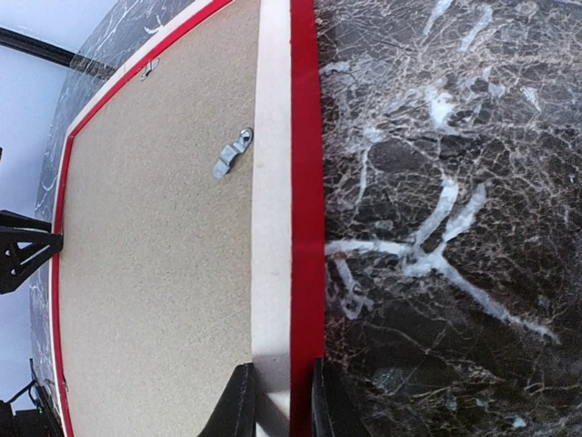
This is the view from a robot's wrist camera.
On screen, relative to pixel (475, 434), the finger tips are higher.
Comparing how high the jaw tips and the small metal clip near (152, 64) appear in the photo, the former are lower.
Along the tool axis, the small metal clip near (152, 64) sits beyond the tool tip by 167mm.
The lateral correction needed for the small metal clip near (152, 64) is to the left.
